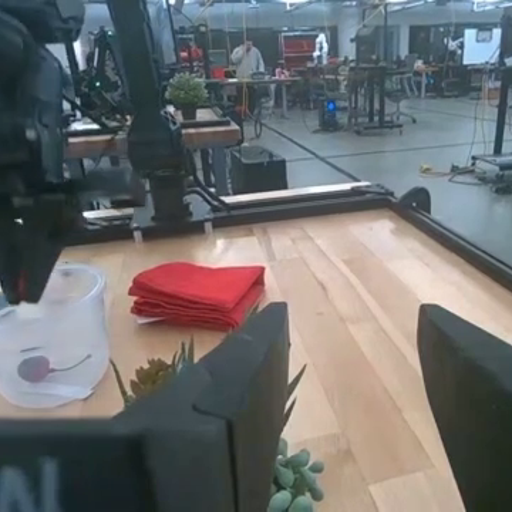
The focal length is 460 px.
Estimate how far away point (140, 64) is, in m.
0.631
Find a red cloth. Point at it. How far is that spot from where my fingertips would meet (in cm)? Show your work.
Where the fingertips would meet: at (359, 333), depth ≈ 10.9 cm
Red cloth: at (188, 293), depth ≈ 48.0 cm
Ahead = object depth - fingertip depth = 48.0 - 10.9 = 37.1 cm
Right of the fingertips ≈ -14.3 cm
Down from the fingertips ≈ 2.2 cm
Distance = √(ahead² + right² + down²) = √(37.1² + (-14.3)² + 2.2²) = 39.8 cm
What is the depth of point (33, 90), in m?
0.350
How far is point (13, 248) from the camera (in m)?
0.350
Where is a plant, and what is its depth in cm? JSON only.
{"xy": [188, 93], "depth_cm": 246.7}
